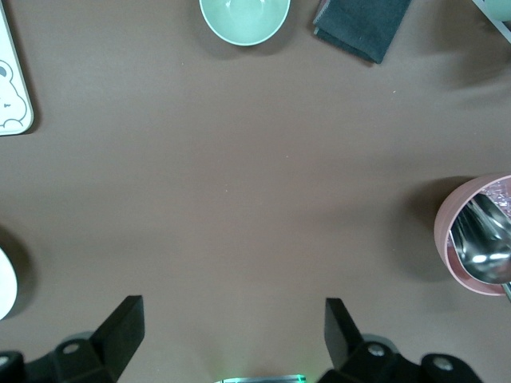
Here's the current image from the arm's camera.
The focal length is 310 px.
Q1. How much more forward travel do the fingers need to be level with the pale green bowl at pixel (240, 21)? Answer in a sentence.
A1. Measured along the approach axis, the fingertips are short of the pale green bowl at pixel (240, 21) by 0.320 m.

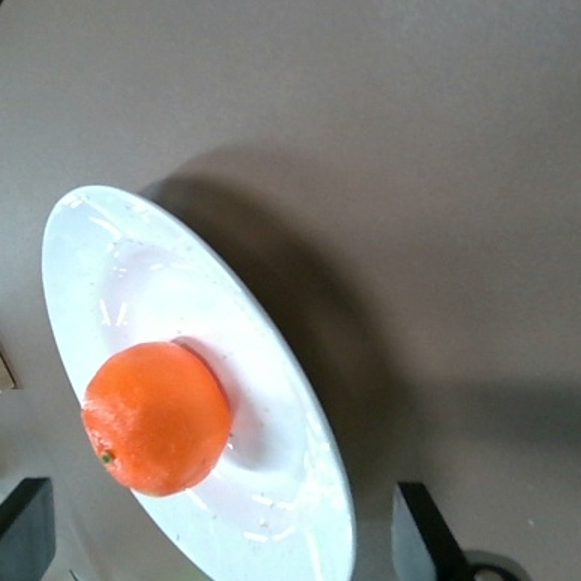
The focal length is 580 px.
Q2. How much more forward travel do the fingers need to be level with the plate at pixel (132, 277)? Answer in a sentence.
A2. Measured along the approach axis, the fingertips are short of the plate at pixel (132, 277) by 0.136 m.

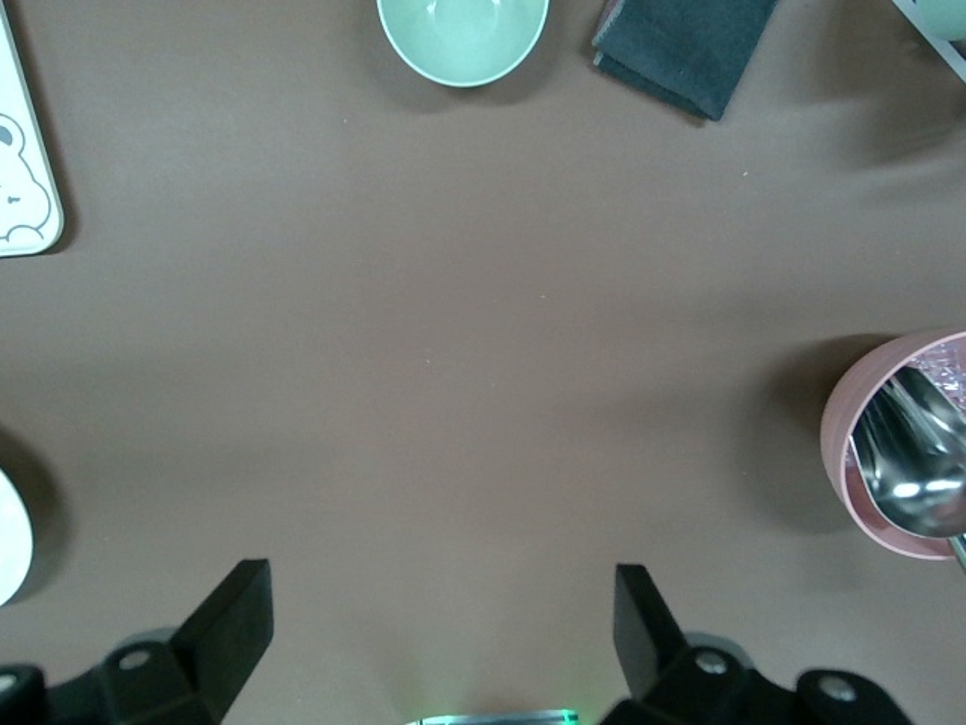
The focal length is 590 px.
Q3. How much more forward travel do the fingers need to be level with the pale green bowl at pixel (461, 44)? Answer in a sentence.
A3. Measured along the approach axis, the fingertips are short of the pale green bowl at pixel (461, 44) by 0.321 m.

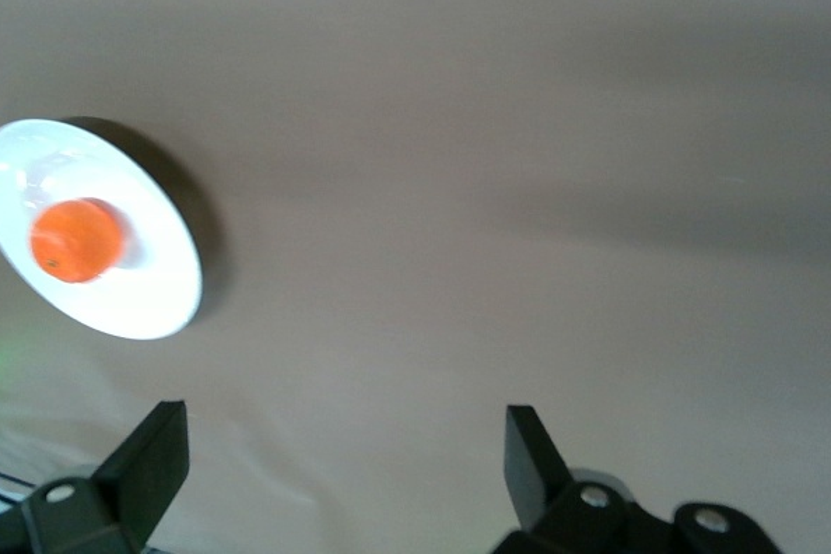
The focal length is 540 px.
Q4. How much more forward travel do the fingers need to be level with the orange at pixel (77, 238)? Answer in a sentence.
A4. Measured along the approach axis, the fingertips are short of the orange at pixel (77, 238) by 0.295 m.

